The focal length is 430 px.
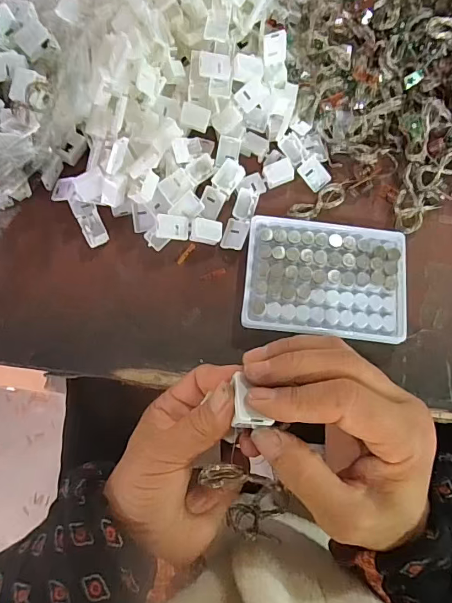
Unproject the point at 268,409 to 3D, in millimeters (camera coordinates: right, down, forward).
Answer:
(20, 51, 205)

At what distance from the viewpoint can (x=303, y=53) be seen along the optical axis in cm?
40.0

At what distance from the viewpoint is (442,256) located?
38.2 cm

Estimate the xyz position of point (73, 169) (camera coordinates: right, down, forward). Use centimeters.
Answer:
(-13.9, -12.0, 39.2)

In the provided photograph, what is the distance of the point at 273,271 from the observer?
0.353 m

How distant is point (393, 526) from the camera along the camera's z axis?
21.1 cm

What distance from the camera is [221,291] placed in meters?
0.363

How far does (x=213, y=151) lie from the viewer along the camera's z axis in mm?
386

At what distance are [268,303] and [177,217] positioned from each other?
102 millimetres

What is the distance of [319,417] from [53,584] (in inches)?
6.27

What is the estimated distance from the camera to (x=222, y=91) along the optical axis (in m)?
0.373

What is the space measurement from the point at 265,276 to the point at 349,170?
0.454 ft

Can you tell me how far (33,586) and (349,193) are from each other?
1.201 feet

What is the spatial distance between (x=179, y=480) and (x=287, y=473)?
0.058 m

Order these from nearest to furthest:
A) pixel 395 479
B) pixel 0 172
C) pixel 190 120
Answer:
1. pixel 395 479
2. pixel 0 172
3. pixel 190 120

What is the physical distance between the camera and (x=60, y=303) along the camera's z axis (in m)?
0.358

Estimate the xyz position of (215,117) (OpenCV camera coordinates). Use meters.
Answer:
(-0.009, -0.160, 0.376)

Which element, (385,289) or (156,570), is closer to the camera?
(156,570)

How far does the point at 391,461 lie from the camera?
20.4 centimetres

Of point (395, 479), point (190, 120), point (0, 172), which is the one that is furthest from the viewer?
point (190, 120)

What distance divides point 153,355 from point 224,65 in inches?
9.91

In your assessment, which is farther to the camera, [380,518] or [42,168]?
[42,168]

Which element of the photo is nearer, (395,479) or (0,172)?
(395,479)
